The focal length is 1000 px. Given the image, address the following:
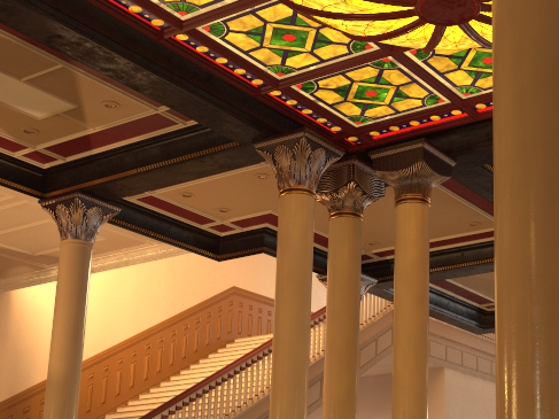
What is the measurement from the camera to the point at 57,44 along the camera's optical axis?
8490 millimetres

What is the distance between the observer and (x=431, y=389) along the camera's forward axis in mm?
20581

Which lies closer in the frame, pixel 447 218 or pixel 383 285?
pixel 447 218

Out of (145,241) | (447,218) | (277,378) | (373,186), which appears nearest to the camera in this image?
(277,378)

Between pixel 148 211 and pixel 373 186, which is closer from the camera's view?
pixel 373 186

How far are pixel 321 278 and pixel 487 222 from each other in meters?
2.74

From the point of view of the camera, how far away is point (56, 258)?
15.9 metres

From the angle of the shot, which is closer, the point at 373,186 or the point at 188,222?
the point at 373,186

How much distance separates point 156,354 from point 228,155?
972 cm

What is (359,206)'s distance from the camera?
1051 centimetres

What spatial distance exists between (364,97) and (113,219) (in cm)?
437

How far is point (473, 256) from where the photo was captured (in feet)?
46.0

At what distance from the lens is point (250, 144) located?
402 inches

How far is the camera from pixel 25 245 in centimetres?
1527

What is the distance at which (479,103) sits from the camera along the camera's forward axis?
971cm

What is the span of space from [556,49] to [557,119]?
0.21m

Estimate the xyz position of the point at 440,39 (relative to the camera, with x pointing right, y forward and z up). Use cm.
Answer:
(119, 755, 127)

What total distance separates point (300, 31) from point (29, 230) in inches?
283

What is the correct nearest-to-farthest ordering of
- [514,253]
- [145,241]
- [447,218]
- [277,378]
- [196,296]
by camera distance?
[514,253] → [277,378] → [447,218] → [145,241] → [196,296]

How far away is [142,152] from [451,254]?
17.0 feet

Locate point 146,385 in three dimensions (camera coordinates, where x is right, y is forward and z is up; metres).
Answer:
(-2.43, 19.12, -3.32)

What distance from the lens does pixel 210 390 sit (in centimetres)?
1491

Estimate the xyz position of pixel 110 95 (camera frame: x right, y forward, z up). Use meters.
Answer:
(-1.60, 10.06, 1.07)
